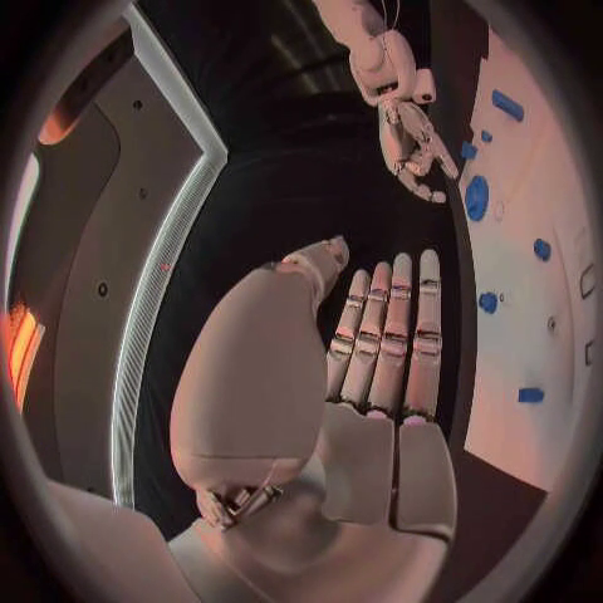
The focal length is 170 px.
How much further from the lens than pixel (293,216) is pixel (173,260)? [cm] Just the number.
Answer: 24.9
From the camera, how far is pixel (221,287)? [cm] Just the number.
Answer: 80.3
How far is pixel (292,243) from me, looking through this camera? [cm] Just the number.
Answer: 74.3
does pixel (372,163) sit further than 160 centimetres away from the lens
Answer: no
